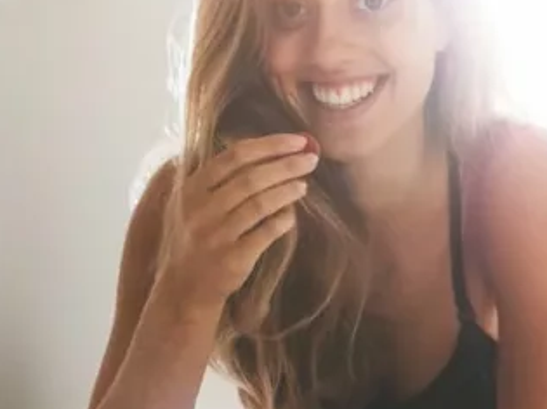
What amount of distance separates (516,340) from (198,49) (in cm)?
43

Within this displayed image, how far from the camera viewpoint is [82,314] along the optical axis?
2.62 metres

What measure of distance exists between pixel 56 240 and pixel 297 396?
56.1 inches

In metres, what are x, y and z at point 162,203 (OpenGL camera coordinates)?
(-0.11, 0.00, -1.44)

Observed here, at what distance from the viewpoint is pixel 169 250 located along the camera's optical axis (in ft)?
4.13

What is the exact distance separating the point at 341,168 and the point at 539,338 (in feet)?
0.84

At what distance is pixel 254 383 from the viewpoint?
1370 millimetres

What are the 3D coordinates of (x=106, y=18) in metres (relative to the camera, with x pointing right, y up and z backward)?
(-0.30, 0.33, -2.55)

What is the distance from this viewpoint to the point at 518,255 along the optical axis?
125cm

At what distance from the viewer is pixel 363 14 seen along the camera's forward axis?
1287mm

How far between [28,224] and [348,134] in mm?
1590

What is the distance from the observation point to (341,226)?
4.36ft

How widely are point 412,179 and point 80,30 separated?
1418 mm

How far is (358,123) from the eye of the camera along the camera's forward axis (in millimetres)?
1302

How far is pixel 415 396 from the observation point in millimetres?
1306

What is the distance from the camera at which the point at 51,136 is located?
2.72m

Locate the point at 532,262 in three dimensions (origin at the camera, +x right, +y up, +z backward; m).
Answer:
(0.23, -0.05, -1.24)

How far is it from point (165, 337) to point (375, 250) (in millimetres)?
231
